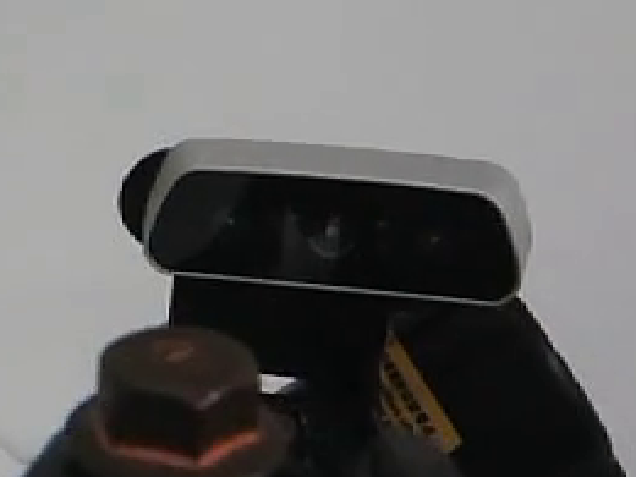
Operator: what's the real distance the rusty bolt located at (184,421) to the spot at pixel (605,150)
Tell me briefly.
Robot: Straight line: 53.3 centimeters.
Operator: the spot at pixel (172,465) or the spot at pixel (605,150) nearer to camera
Tell me briefly.
Robot: The spot at pixel (172,465) is closest.
Operator: Can you tell me whether the spot at pixel (536,385) or the rusty bolt located at (184,421) is closer to the camera? Tell me briefly.
Robot: Closer: the rusty bolt located at (184,421)
